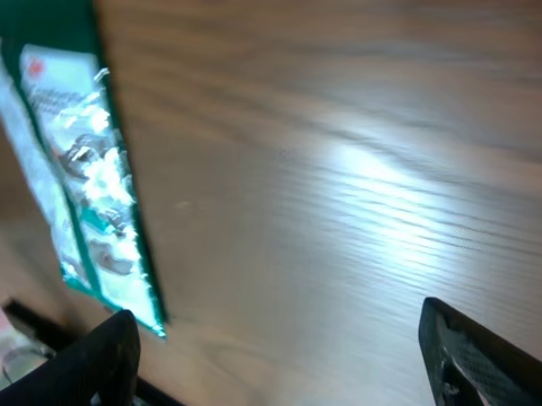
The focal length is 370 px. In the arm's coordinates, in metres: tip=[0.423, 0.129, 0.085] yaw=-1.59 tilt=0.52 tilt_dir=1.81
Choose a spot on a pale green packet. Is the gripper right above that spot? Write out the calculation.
Pale green packet: pixel (36, 43)
Spot straight below the gripper: (372, 181)
Error right in the picture ≈ -0.214 m
Error up in the picture ≈ 0.044 m
Picture right, in the arm's axes = (cos(yaw), sin(yaw)) = (cos(-1.59), sin(-1.59)) = (-0.019, -1.000)
Picture up, in the arm's axes = (-sin(yaw), cos(yaw)) = (1.000, -0.019)
Move = error right * picture right + error up * picture up = -0.214 * (-0.019, -1.000) + 0.044 * (1.000, -0.019) = (0.048, 0.213) m
Target = tip + move = (0.423, 0.129) + (0.048, 0.213) = (0.471, 0.342) m
Distance to move = sqrt(0.048^2 + 0.213^2) = 0.218 m
Lined up (within 0.02 m)? 0.218 >= 0.02, so no
